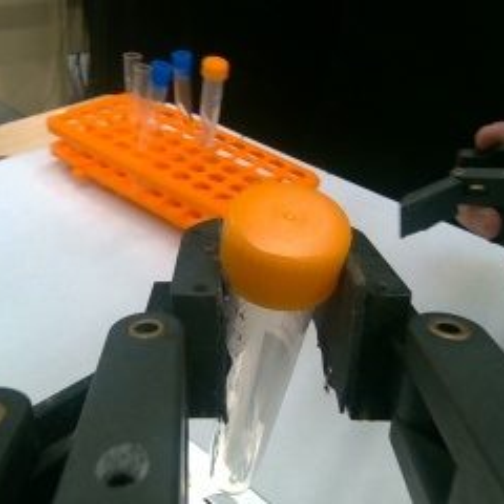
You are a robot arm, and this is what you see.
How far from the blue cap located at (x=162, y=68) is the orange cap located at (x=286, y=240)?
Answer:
308mm
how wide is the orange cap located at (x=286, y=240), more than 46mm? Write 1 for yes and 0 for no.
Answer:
0
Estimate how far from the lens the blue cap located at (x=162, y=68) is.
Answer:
352mm
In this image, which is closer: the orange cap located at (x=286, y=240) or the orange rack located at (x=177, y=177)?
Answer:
the orange cap
